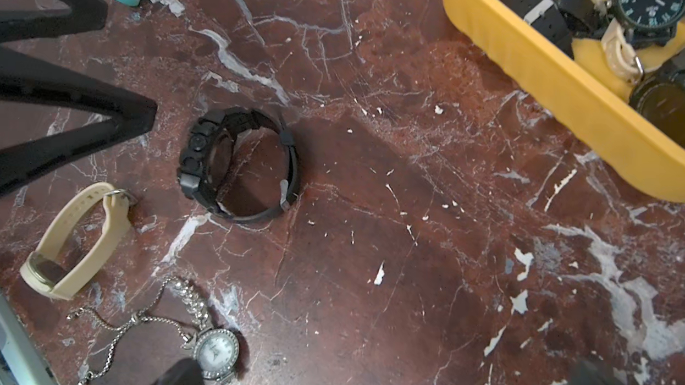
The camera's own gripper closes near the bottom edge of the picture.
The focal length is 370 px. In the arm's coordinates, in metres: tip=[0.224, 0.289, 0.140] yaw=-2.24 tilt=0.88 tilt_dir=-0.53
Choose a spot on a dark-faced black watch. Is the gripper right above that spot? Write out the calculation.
Dark-faced black watch: at (206, 155)
Where the gripper would land: (421, 354)
Gap right in the image ≈ -0.125 m
Gap up in the image ≈ 0.103 m
Image right, in the arm's axes = (cos(yaw), sin(yaw)) = (cos(-2.24), sin(-2.24)) = (-0.620, -0.784)
Image up, in the arm's axes = (-sin(yaw), cos(yaw)) = (0.784, -0.620)
Move = gap right · image right + gap up · image up = -0.125 · (-0.620, -0.784) + 0.103 · (0.784, -0.620) = (0.158, 0.034) m
New position = tip + move = (0.224, 0.289) + (0.158, 0.034) = (0.382, 0.323) m
Distance to move = √(0.158² + 0.034²) = 0.162 m
Lined up (within 0.02 m)? 0.162 ≥ 0.02, so no
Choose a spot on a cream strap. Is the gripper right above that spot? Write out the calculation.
Cream strap: at (115, 199)
Where the gripper would land: (421, 354)
Gap right in the image ≈ -0.210 m
Gap up in the image ≈ 0.089 m
Image right, in the arm's axes = (cos(yaw), sin(yaw)) = (cos(-2.24), sin(-2.24)) = (-0.620, -0.784)
Image up, in the arm's axes = (-sin(yaw), cos(yaw)) = (0.784, -0.620)
Move = gap right · image right + gap up · image up = -0.210 · (-0.620, -0.784) + 0.089 · (0.784, -0.620) = (0.200, 0.109) m
New position = tip + move = (0.224, 0.289) + (0.200, 0.109) = (0.424, 0.398) m
Distance to move = √(0.200² + 0.109²) = 0.228 m
Lined up (within 0.02 m)? 0.228 ≥ 0.02, so no
